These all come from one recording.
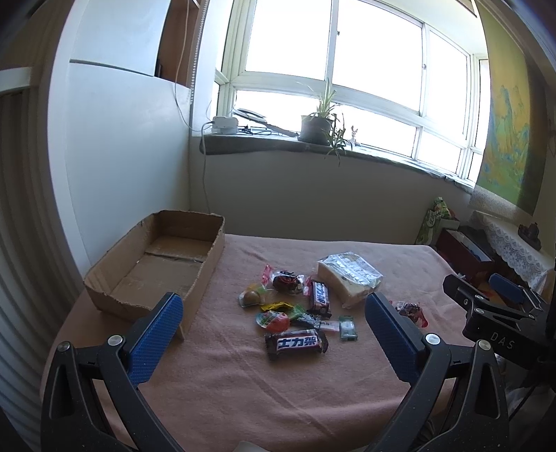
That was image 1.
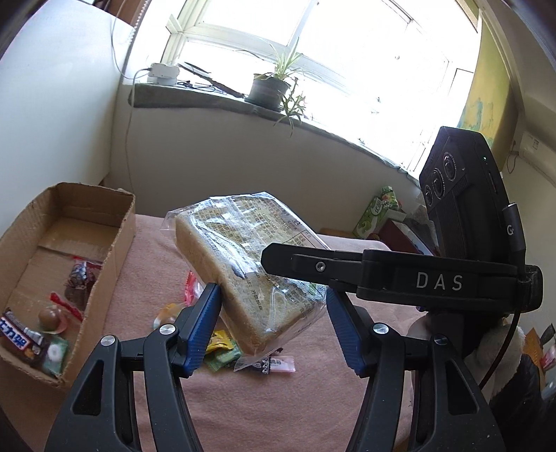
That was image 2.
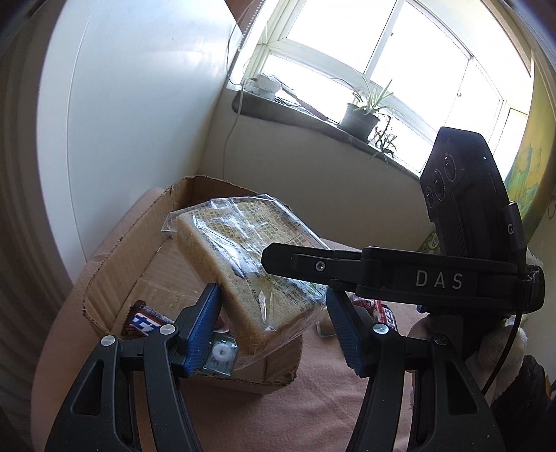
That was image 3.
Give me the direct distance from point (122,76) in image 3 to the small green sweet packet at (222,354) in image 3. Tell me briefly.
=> roughly 12 in
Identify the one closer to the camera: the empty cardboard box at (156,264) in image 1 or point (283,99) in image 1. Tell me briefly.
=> Going with the empty cardboard box at (156,264) in image 1.
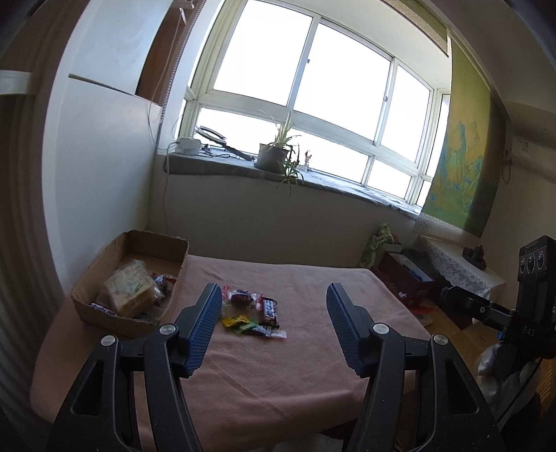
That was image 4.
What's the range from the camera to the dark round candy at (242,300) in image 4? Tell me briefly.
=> Its depth is about 16 in.
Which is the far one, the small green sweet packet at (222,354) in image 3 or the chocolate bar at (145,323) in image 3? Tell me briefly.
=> My answer is the small green sweet packet.
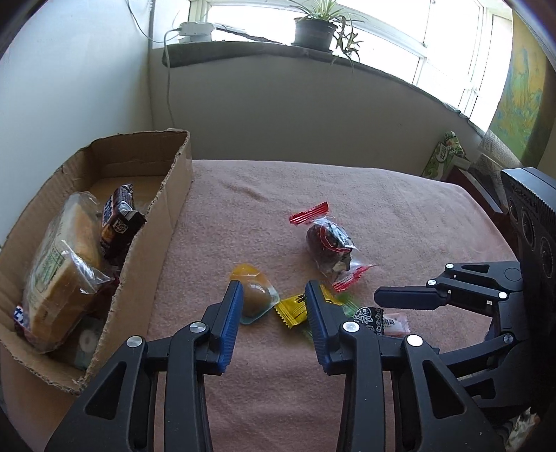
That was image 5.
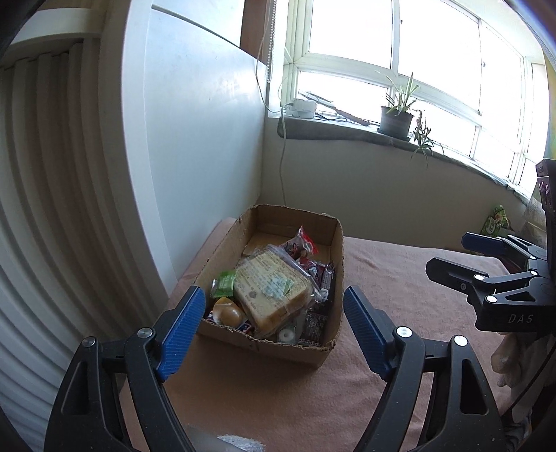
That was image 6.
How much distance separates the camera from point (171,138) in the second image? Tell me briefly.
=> 24 in, roughly.
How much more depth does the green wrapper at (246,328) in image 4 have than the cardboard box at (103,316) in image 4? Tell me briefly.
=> The green wrapper at (246,328) in image 4 sits 5 in further back.
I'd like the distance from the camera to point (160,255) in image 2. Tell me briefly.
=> Estimated at 10 in.
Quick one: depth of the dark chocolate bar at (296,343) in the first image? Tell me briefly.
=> Around 9 in.
